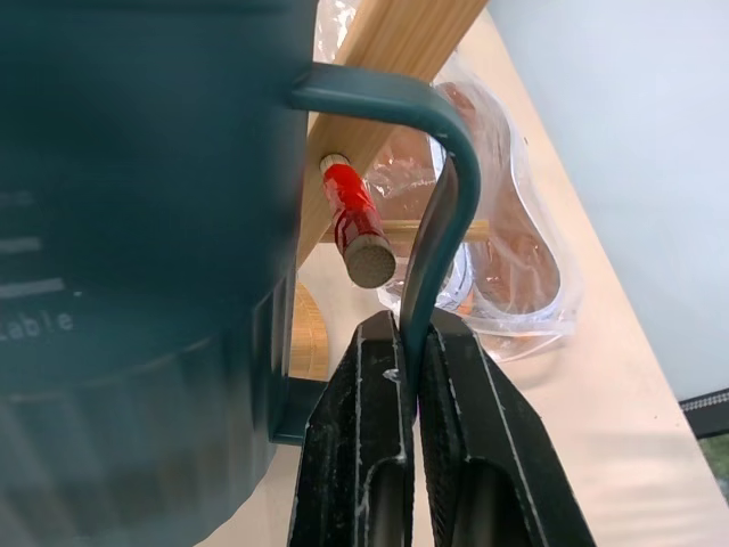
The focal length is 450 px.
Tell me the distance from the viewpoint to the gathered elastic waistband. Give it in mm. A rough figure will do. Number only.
Not in the image
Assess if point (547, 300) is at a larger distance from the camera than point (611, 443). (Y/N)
N
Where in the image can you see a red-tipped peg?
(355, 222)
